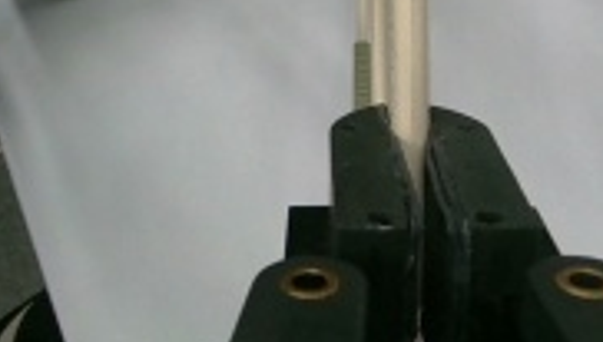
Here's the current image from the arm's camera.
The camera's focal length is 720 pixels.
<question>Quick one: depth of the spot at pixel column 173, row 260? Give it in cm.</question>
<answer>26.2 cm.</answer>
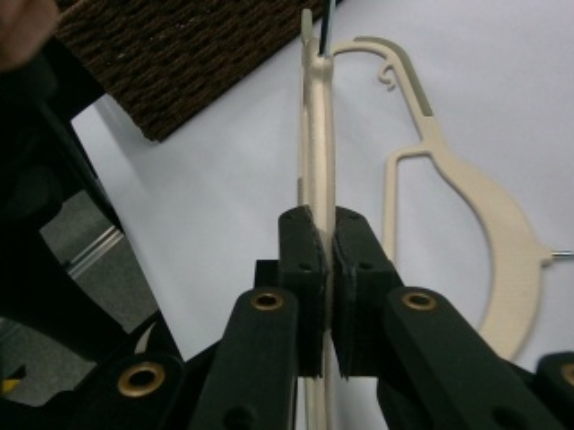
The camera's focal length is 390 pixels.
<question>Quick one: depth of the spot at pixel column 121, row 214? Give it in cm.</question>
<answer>32.4 cm.</answer>
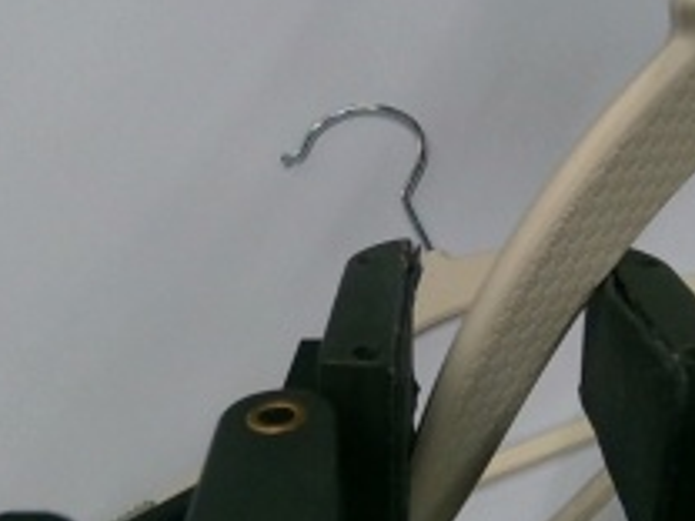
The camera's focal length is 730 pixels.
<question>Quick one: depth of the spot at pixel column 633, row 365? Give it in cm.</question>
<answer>8.1 cm.</answer>
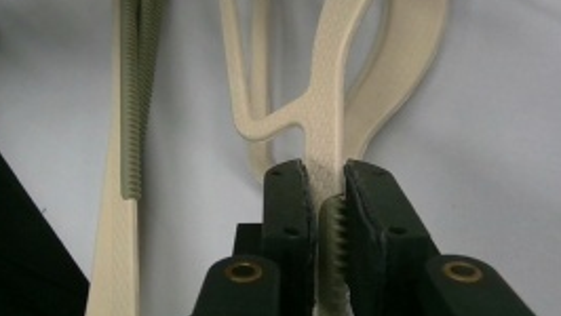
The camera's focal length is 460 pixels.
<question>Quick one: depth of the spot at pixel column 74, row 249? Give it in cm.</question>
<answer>17.2 cm.</answer>
